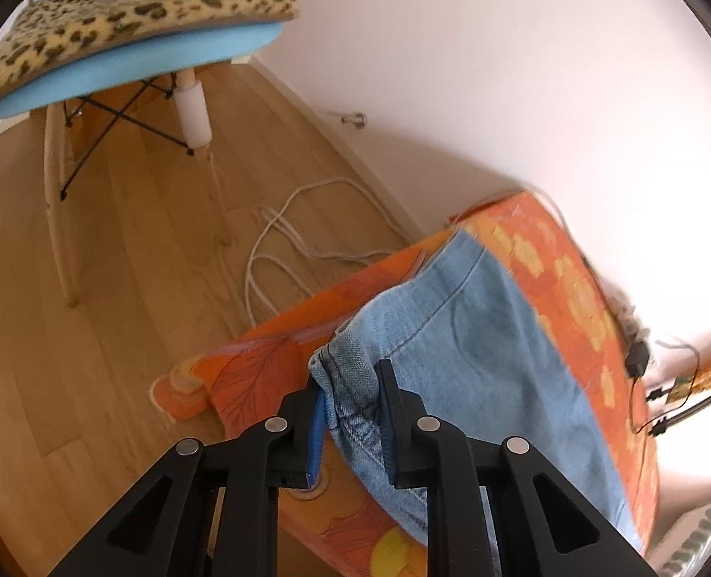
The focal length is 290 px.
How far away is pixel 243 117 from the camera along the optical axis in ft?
2.462

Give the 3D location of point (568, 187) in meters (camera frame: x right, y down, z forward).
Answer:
(0.425, -0.203, 0.450)

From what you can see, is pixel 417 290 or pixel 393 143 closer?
pixel 417 290

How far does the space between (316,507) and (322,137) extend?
3.056ft

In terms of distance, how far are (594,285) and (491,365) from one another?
1.451 feet

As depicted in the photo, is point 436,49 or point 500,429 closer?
point 500,429

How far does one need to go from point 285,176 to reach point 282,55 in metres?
0.603

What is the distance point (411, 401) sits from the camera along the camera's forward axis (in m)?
0.091

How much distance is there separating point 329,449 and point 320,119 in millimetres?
944

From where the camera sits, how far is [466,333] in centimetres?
19.3

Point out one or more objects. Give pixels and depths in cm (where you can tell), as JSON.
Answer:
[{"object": "bed", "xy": [571, 285], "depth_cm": 36.2}, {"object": "wooden floor", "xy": [119, 309], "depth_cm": 39.1}, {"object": "looped white cable", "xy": [295, 236]}, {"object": "blue chair", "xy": [119, 56]}, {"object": "black plug", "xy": [636, 357]}]

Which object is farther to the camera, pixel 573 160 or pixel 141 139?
pixel 141 139

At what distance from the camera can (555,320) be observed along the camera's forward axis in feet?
0.944

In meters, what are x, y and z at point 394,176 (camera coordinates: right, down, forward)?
(0.106, -0.301, 0.745)

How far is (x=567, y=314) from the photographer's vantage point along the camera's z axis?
0.311 m

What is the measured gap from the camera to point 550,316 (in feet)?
0.945

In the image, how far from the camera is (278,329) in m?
0.158

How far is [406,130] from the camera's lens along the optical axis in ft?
2.164
